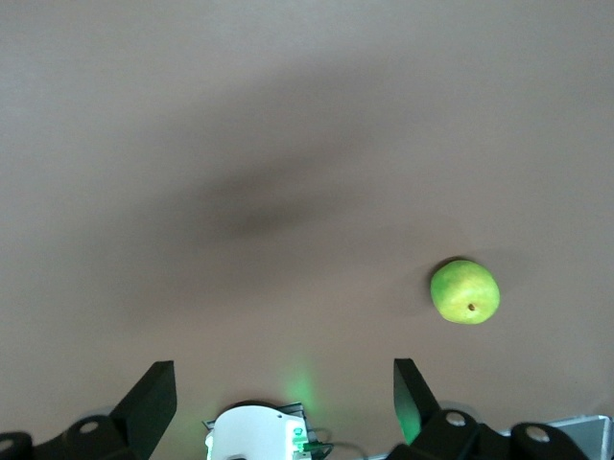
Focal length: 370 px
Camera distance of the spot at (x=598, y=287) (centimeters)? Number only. 52.5
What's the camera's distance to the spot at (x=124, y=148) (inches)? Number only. 16.7
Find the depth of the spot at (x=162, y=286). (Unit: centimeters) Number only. 52.3
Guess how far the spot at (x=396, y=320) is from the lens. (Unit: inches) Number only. 21.9
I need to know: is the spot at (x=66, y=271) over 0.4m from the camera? yes
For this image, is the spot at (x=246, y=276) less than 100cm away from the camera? yes
